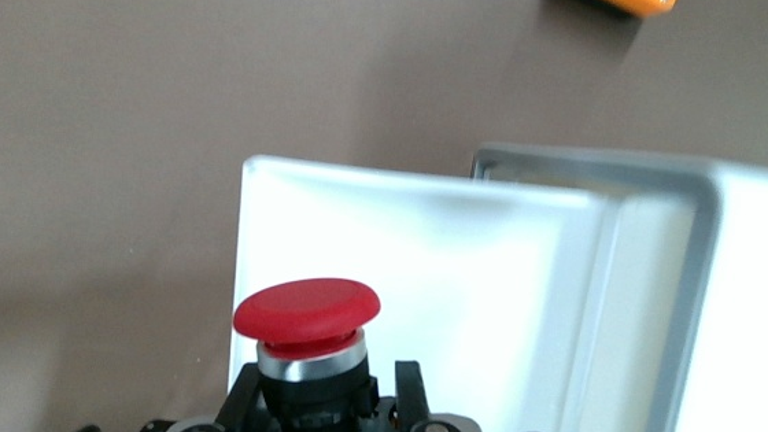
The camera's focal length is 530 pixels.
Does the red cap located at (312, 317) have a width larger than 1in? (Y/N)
Y
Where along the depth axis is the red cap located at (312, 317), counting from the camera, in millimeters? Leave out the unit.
137
